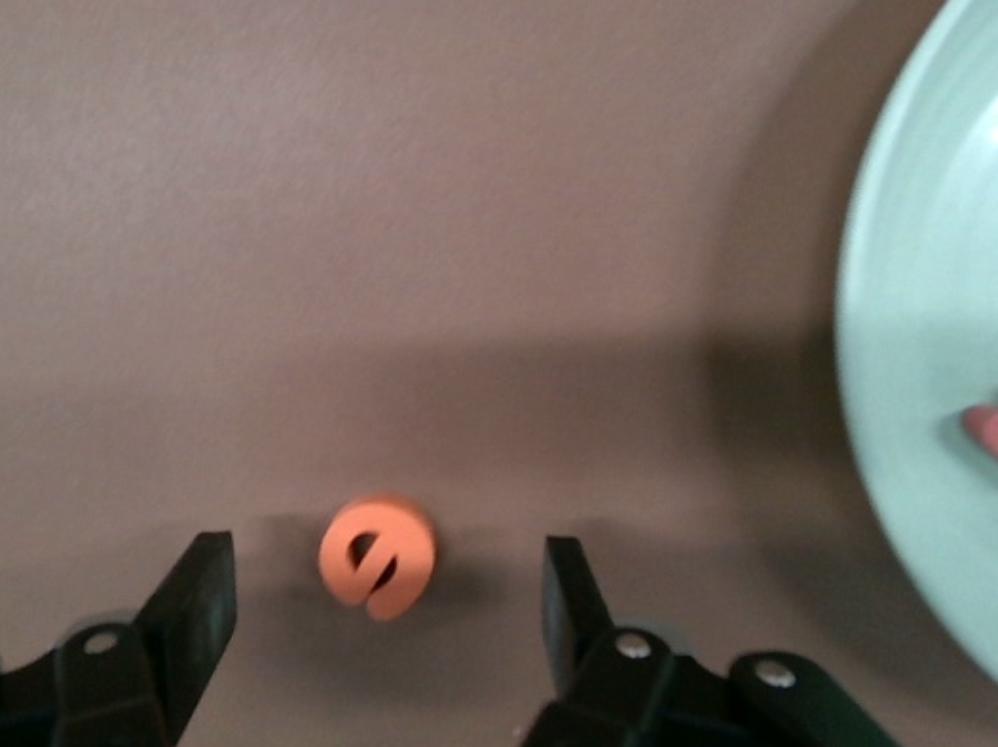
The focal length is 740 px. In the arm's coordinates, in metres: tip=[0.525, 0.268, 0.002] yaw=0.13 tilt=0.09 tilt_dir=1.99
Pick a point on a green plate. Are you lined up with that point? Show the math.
Green plate: at (940, 291)
Where the gripper would land: (393, 565)
Offset right in the image ≈ 0.121 m
Offset up in the image ≈ 0.060 m
Image right, in the arm's axes = (cos(yaw), sin(yaw)) = (cos(0.13), sin(0.13)) = (0.992, 0.130)
Image up, in the arm's axes = (-sin(yaw), cos(yaw)) = (-0.130, 0.992)
Move = offset right × image right + offset up × image up = 0.121 × (0.992, 0.130) + 0.060 × (-0.130, 0.992) = (0.112, 0.075) m
Target = tip + move = (0.525, 0.268) + (0.112, 0.075) = (0.637, 0.343) m
Length of the move = √(0.112² + 0.075²) = 0.135 m
Lined up (within 0.02 m)? 0.135 ≥ 0.02, so no
